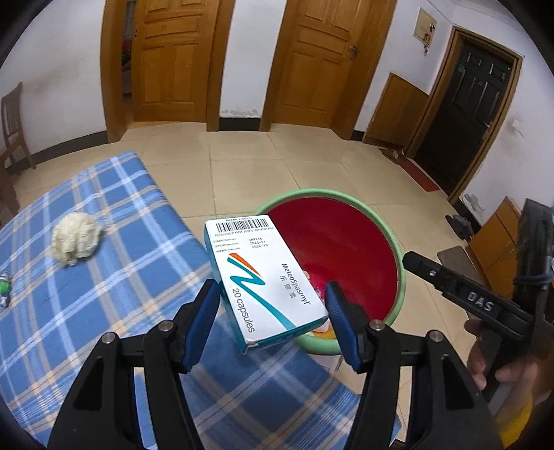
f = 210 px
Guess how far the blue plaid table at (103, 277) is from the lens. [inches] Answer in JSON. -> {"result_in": 6.2}
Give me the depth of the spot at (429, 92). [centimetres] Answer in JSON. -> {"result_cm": 161.0}
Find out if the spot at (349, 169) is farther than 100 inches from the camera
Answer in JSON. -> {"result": false}
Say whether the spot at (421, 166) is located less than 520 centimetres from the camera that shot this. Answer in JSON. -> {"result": true}
